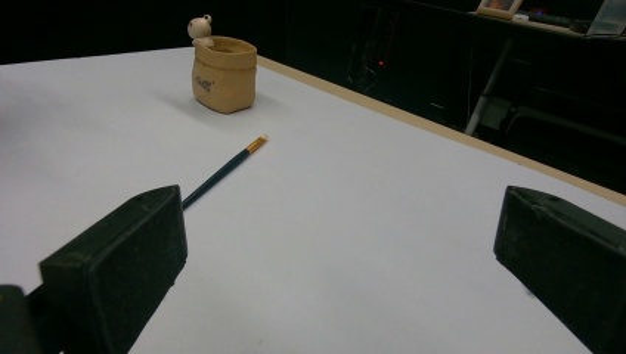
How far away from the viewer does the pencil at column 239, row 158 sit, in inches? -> 12.5in, roughly.
